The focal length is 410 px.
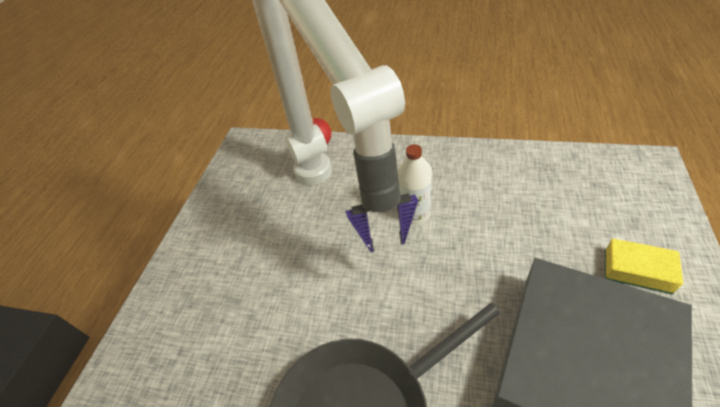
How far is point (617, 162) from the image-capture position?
3.057 feet

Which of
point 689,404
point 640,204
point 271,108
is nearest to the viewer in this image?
point 689,404

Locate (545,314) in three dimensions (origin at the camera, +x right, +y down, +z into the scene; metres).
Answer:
(0.287, 0.171, 0.639)

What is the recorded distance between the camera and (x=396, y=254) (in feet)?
2.74

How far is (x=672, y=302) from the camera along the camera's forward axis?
24.80 inches

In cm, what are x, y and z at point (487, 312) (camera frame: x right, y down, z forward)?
(20.4, 17.4, 65.9)

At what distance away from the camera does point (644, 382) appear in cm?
56.2

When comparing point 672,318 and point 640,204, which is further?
point 640,204

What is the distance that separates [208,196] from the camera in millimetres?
1004

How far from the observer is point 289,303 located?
2.592 ft

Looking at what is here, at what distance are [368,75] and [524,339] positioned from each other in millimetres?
444

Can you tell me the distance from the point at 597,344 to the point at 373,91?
485 millimetres

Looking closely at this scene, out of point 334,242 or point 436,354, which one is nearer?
point 436,354

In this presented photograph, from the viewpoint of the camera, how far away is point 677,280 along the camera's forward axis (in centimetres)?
69.5

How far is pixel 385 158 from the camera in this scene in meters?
0.56

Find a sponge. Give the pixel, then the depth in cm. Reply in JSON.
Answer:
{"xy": [643, 266], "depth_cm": 71.8}

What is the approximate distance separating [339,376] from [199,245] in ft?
1.43

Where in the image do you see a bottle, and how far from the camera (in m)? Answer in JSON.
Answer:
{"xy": [416, 181], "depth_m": 0.782}

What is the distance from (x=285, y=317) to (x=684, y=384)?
0.61 m
